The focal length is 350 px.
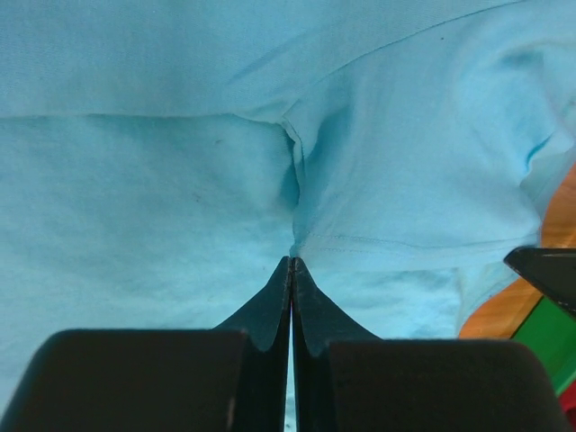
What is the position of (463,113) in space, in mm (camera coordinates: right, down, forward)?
(80, -49, 164)

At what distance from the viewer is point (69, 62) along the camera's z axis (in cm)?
10.1

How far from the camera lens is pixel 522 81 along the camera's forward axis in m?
0.168

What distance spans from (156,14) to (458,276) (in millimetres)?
239

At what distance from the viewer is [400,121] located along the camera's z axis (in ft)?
0.502

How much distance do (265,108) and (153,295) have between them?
0.099 meters

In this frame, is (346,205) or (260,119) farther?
(346,205)

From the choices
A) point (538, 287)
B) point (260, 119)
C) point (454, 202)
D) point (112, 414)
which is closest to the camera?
point (112, 414)

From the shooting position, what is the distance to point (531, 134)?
189 millimetres

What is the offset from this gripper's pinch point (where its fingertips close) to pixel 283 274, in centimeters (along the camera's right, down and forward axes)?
(-0.3, -0.1, -2.8)

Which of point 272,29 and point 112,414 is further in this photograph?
point 272,29

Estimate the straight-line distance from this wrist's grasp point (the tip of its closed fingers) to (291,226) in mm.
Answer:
29

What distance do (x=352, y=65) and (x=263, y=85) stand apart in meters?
0.036

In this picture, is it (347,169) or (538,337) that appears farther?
(538,337)

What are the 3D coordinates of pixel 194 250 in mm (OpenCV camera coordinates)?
(-45, 14, 159)

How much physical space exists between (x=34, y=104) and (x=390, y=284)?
0.672ft

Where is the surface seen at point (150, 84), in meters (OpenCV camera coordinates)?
(-0.046, -0.043, 0.112)

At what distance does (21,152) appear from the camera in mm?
112

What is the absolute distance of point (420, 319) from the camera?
0.264 meters

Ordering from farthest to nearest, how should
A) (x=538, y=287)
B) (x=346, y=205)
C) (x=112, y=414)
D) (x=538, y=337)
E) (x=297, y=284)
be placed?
(x=538, y=337) > (x=538, y=287) > (x=346, y=205) > (x=297, y=284) > (x=112, y=414)

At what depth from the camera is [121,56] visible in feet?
0.346

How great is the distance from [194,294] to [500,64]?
0.591 feet

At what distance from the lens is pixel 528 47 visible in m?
0.159

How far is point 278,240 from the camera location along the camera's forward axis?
174 mm

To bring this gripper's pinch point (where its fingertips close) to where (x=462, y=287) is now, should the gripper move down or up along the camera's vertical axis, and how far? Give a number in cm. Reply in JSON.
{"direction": "down", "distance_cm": 3.1}

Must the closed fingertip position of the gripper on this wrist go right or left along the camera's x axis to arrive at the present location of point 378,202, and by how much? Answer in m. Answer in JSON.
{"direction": "right", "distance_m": 0.042}
